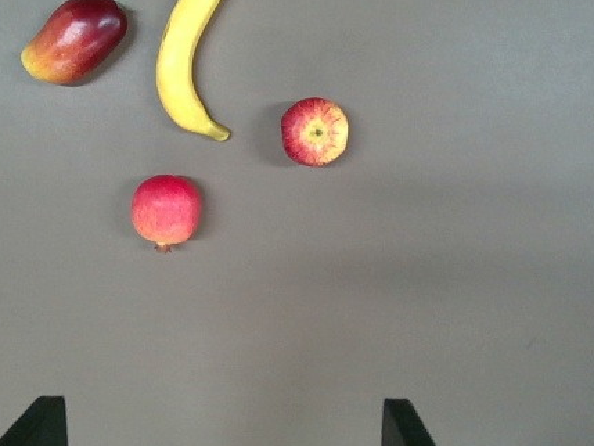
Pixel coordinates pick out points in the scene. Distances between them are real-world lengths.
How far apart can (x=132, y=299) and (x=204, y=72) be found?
0.289 m

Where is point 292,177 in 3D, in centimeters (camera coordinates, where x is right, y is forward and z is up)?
(-0.6, 63.5, 5.3)

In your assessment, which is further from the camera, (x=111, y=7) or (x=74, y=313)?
(x=74, y=313)

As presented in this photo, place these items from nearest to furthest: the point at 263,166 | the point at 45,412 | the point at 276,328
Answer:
the point at 45,412 < the point at 263,166 < the point at 276,328

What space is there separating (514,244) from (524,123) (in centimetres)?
14.4

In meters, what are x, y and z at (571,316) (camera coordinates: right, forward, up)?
(0.343, 0.696, -0.117)

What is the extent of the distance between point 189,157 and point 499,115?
363 mm

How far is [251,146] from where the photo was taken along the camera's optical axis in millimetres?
625

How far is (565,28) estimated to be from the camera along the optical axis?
620mm

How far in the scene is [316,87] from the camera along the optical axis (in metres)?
0.616

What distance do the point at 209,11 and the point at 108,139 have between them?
0.609 feet

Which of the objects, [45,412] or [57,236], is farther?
[57,236]

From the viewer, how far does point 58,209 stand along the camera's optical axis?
62.5 cm

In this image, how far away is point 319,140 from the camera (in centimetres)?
56.5

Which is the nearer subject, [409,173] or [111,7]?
[111,7]

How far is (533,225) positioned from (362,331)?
24.4 centimetres

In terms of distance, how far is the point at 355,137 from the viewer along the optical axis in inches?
24.81

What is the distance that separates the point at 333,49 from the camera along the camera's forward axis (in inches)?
23.94

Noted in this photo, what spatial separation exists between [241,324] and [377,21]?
0.392 metres

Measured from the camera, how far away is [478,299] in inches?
26.90

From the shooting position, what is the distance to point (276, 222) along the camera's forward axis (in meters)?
0.645

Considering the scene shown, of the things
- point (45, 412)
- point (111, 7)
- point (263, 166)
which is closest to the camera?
point (45, 412)

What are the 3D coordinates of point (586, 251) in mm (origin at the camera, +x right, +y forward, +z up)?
(352, 678, -35)
